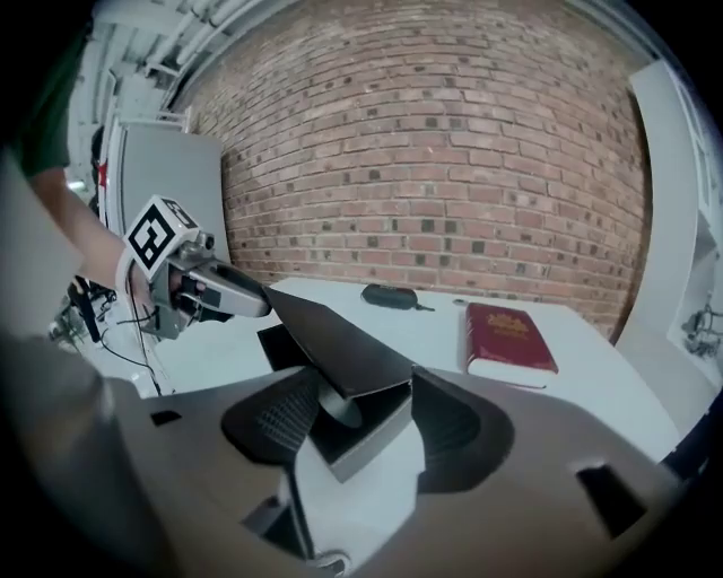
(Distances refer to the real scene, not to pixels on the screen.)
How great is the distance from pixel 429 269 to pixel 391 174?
35.6 centimetres

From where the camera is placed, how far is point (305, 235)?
0.685 meters

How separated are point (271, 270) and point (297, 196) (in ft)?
1.298

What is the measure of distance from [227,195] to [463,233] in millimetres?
1181

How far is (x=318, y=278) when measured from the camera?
73.9 centimetres

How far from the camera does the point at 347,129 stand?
1.604 feet

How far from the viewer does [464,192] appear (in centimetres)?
46.5

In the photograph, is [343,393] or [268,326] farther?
[268,326]

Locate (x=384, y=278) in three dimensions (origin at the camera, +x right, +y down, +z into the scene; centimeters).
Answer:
(7.5, -2.0, 64.7)

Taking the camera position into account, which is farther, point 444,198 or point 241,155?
point 241,155

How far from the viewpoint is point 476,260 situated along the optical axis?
52.4 centimetres

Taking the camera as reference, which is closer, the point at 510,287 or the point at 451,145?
the point at 451,145

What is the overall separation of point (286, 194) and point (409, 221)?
0.529m

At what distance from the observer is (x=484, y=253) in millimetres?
508

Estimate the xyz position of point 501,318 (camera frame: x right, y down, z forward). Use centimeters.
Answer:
(30.9, 8.1, 32.2)

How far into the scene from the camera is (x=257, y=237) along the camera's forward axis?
2.530 ft

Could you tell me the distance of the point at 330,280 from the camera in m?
0.723
